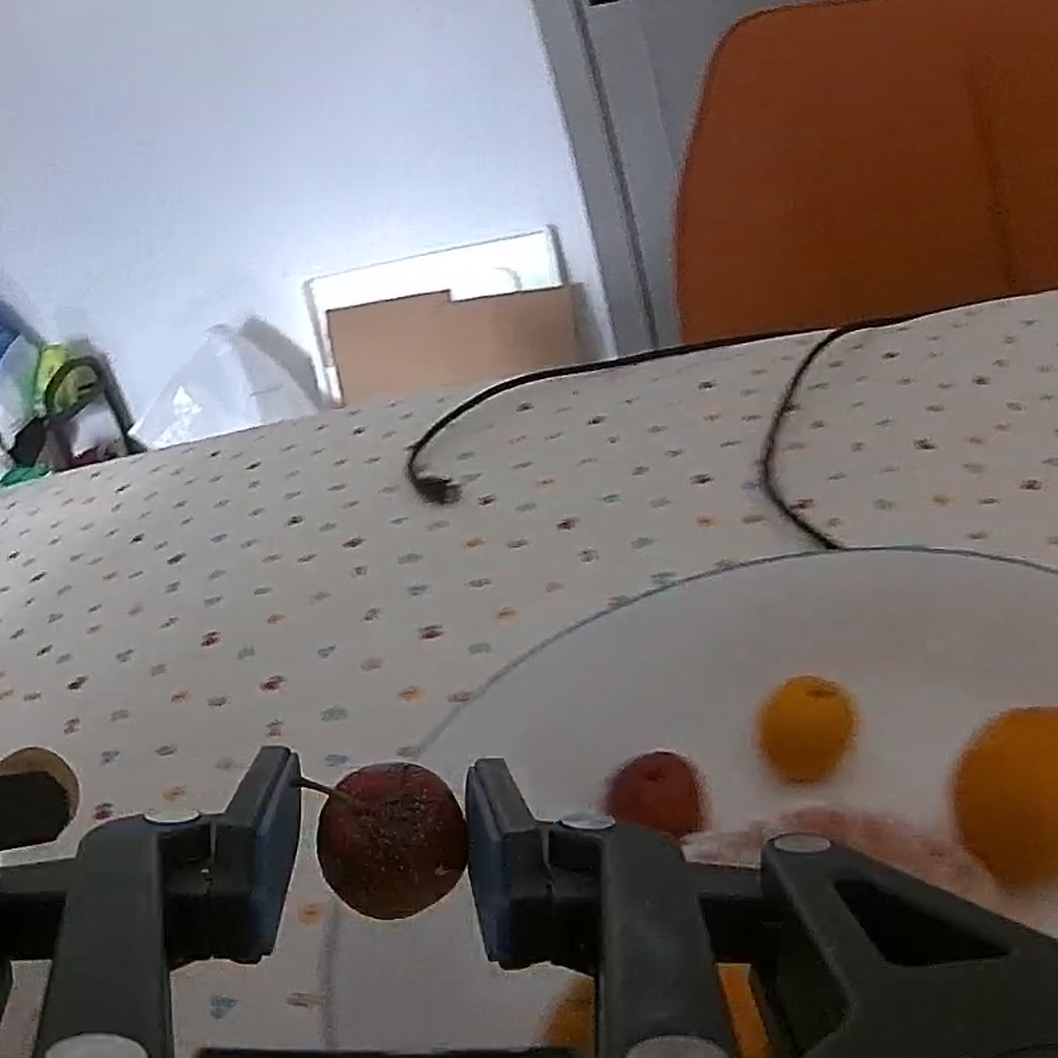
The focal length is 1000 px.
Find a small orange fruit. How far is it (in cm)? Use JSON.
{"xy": [1034, 790], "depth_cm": 16.6}
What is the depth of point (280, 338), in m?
1.83
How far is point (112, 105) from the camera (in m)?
1.69
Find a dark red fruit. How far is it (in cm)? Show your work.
Pixel: (394, 821)
Edge pixels: (391, 764), (391, 919)
Size in pixels = 919 - 764 = 155 px
Real size ≈ 2.1 cm
Depth = focal length × real size / size in pixels = 1000 × 2.1 / 155 = 13.5 cm
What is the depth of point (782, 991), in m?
0.08
